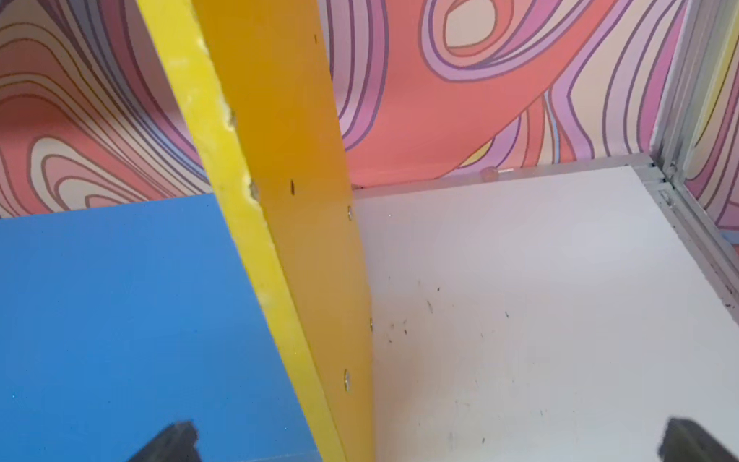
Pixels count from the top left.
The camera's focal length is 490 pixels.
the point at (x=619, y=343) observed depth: 42.4 centimetres
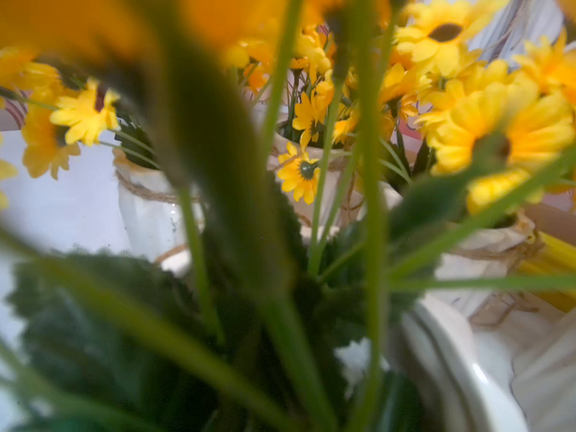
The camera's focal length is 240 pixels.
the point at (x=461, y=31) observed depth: 9.4 centimetres
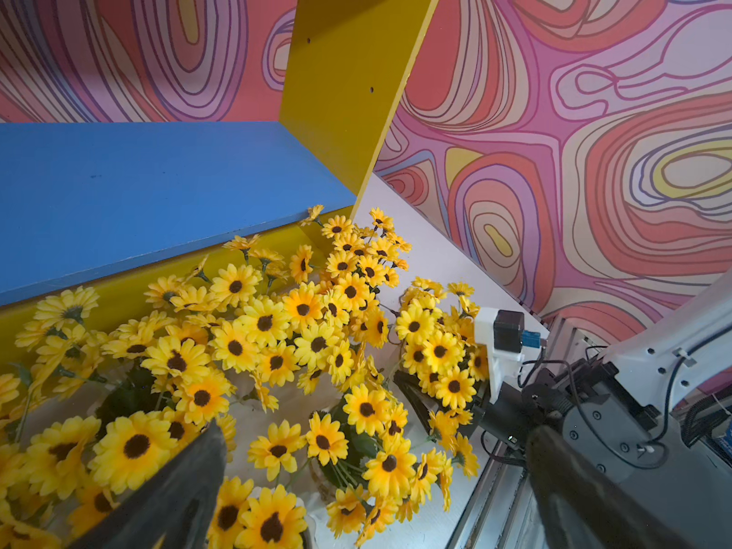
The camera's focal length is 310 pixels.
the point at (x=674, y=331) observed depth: 28.7 centimetres
